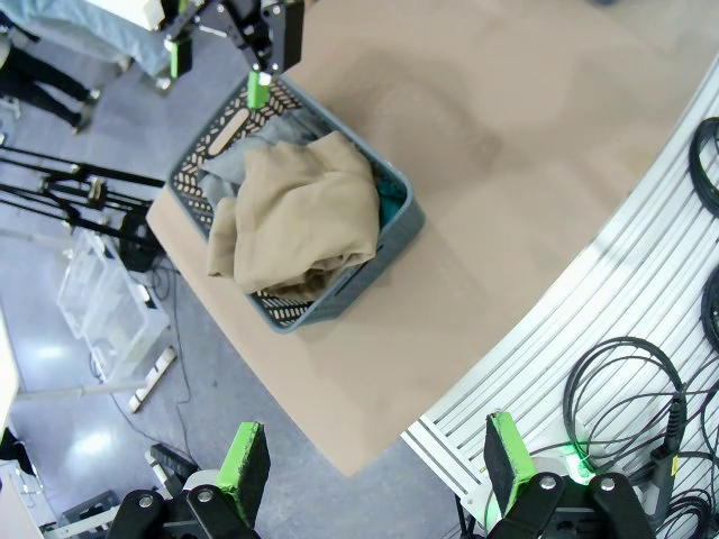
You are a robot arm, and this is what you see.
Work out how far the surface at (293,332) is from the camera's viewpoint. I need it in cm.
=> 56.9 centimetres.
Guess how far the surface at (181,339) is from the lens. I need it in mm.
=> 1482 millimetres.
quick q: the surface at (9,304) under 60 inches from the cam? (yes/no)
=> No.
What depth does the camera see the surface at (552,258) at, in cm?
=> 46.6 centimetres.
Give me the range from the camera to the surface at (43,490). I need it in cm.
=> 191.9 centimetres.
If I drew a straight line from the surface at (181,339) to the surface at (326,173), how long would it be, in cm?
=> 130.4 centimetres.
